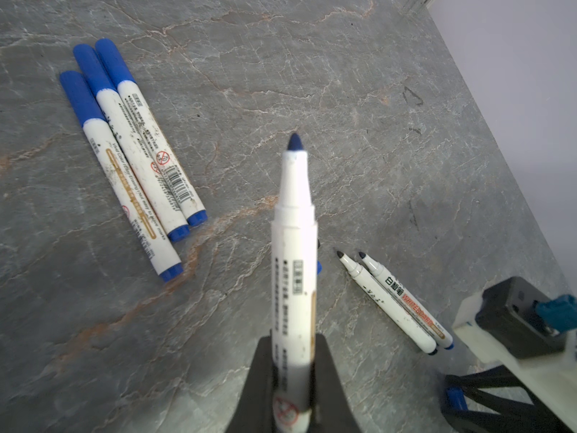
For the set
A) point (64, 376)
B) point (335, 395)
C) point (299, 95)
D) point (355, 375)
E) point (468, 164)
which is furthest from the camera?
point (468, 164)

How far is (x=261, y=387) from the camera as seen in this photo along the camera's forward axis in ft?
0.20

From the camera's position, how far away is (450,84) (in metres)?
0.46

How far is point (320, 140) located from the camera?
0.825 feet

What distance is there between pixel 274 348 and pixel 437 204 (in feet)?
1.05

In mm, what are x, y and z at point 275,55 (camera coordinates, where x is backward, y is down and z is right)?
(-258, -161, -14)

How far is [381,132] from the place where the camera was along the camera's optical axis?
307 millimetres

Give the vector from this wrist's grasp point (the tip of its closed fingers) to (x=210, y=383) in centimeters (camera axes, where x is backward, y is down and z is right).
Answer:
(-5.2, 4.4, -4.5)

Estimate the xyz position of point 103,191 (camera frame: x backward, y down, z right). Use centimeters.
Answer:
(-15.0, -1.5, -11.4)

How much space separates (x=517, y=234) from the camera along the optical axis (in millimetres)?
399

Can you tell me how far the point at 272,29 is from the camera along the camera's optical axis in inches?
10.60

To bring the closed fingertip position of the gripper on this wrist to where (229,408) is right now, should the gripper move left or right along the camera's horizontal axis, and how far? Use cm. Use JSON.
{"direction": "left", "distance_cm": 3.4}

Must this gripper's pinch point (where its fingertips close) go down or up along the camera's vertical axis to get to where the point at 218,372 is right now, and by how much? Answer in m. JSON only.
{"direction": "down", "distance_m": 0.039}

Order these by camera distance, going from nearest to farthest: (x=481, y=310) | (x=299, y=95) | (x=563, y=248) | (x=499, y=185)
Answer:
(x=481, y=310), (x=299, y=95), (x=499, y=185), (x=563, y=248)

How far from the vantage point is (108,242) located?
5.64 inches

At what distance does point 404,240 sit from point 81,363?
27.3cm

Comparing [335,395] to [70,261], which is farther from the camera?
[70,261]

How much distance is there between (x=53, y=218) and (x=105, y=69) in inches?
3.94

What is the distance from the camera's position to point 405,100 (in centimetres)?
36.1

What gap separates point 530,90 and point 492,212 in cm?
26.1

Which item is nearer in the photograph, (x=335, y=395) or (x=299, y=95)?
(x=335, y=395)

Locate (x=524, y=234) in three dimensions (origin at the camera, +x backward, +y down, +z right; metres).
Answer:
(-0.412, 0.028, 0.396)

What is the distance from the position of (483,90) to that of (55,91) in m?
0.67

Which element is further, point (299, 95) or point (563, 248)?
point (563, 248)

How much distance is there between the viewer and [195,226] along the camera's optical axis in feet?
0.56

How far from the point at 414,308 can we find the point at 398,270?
1.44 inches

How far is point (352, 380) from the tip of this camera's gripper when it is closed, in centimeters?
12.7
